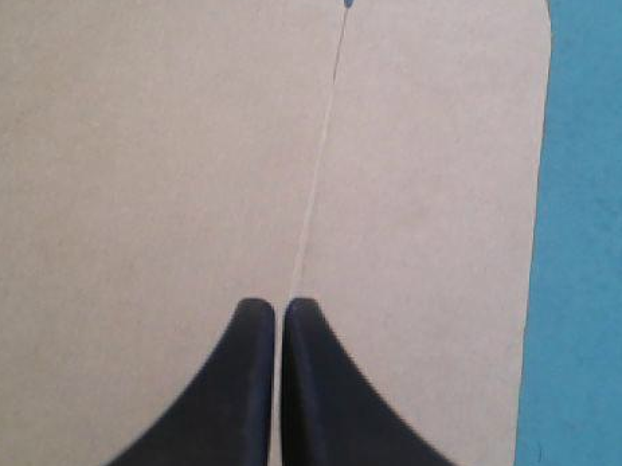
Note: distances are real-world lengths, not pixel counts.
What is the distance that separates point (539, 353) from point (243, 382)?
0.764 feet

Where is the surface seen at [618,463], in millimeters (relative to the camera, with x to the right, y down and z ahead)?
(123, 92, 287)

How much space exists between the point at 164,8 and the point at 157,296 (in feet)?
0.488

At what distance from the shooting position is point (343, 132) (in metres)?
0.318

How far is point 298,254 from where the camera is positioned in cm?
30.3

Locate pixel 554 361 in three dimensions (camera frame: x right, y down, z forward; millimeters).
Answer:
(102, 54, 295)

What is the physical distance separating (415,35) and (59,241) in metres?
0.199

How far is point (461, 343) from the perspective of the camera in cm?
29.6

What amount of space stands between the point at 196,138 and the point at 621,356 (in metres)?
0.210

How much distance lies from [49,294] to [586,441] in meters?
0.235

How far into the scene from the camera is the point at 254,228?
30.6 centimetres

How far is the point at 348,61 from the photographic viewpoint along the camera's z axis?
327 millimetres

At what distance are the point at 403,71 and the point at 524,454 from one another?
17.7 centimetres

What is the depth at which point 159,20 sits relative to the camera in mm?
330

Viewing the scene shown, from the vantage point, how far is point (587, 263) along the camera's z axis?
1.004 ft

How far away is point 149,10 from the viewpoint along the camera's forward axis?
1.087 feet

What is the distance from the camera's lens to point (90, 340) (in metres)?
0.291

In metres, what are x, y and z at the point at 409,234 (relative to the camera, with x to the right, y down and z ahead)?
(0.044, 0.000, 0.307)
